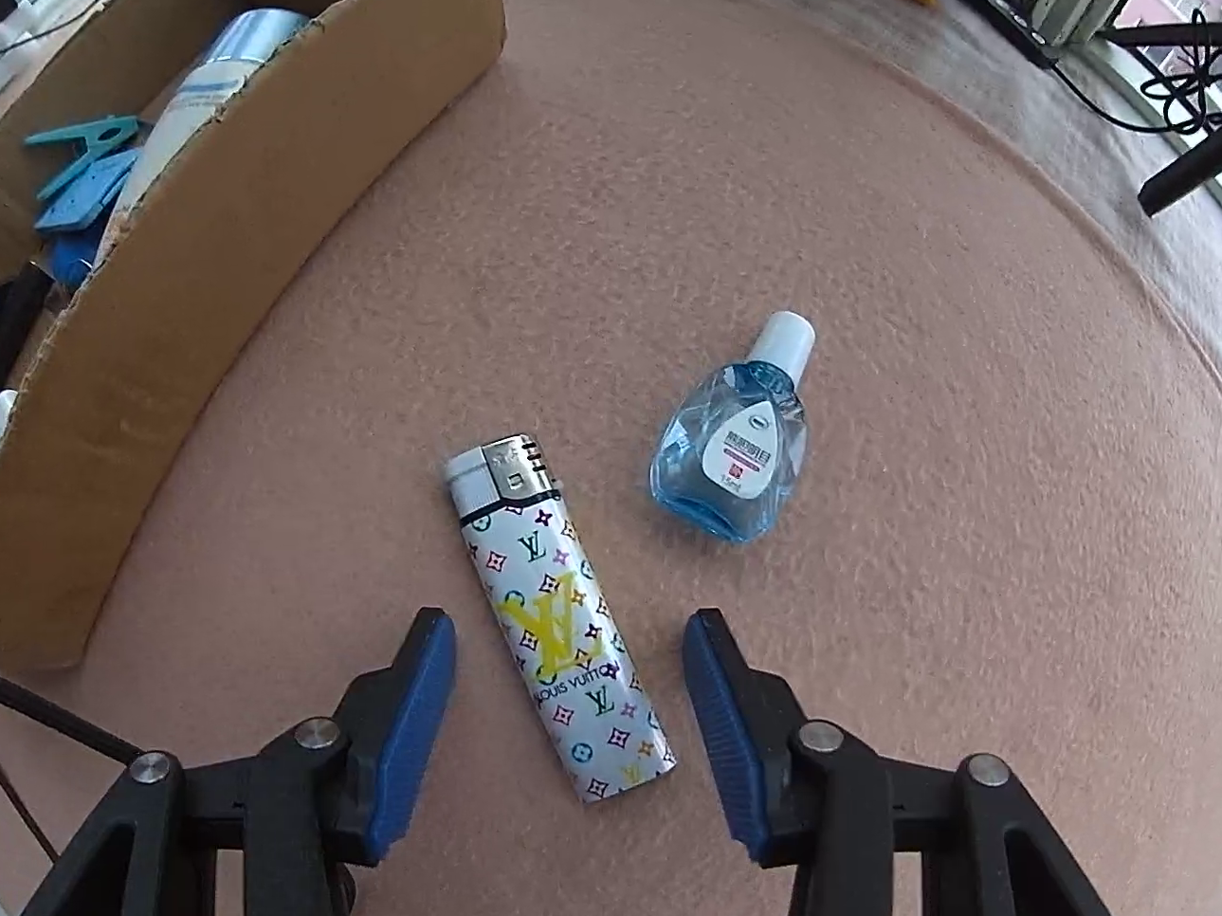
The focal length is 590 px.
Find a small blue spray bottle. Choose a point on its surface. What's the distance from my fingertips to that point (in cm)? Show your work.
Where the fingertips would meet: pixel (572, 633), depth ~ 12.9 cm
Small blue spray bottle: pixel (730, 452), depth ~ 11.6 cm
Ahead = object depth - fingertip depth = 11.6 - 12.9 = -1.3 cm
Right of the fingertips ~ 3.2 cm
Down from the fingertips ~ -4.0 cm
Total distance = sqrt(ahead**2 + right**2 + down**2) = sqrt((-1.3)**2 + 3.2**2 + (-4.0)**2) = 5.3 cm
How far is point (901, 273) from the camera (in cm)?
14.2
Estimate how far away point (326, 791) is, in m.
0.07
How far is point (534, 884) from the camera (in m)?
0.11
